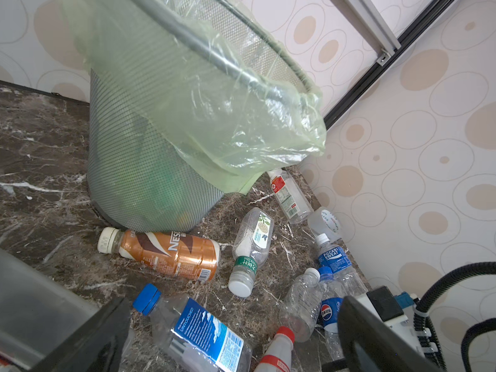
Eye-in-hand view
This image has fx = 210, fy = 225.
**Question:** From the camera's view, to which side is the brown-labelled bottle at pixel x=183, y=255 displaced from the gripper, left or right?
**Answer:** Left

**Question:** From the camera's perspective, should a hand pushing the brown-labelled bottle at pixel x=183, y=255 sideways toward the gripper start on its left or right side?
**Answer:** Left

